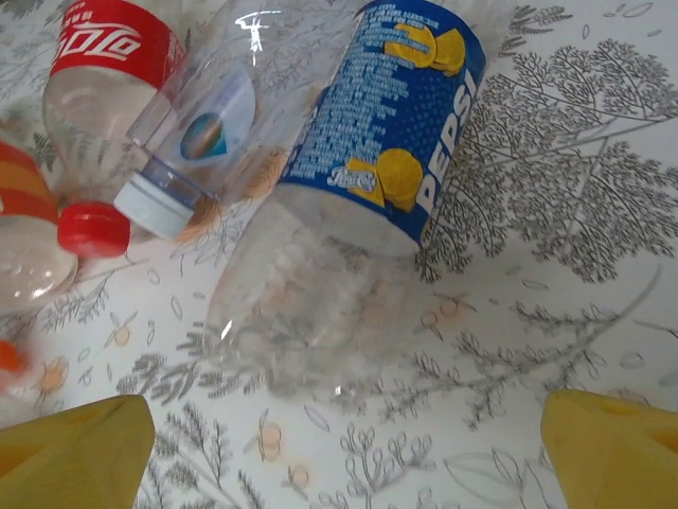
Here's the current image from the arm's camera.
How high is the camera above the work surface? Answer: 16.7 cm.
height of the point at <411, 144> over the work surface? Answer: 5.1 cm.
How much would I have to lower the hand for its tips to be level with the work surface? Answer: 7.2 cm.
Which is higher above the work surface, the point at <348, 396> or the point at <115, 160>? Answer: The point at <115, 160>.
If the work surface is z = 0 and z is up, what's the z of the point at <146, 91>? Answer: 3.8 cm.
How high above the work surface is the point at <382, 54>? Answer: 6.0 cm.
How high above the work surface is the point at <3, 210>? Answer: 5.2 cm.
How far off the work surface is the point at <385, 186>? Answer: 5.4 cm.
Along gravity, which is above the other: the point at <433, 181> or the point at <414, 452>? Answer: The point at <433, 181>.
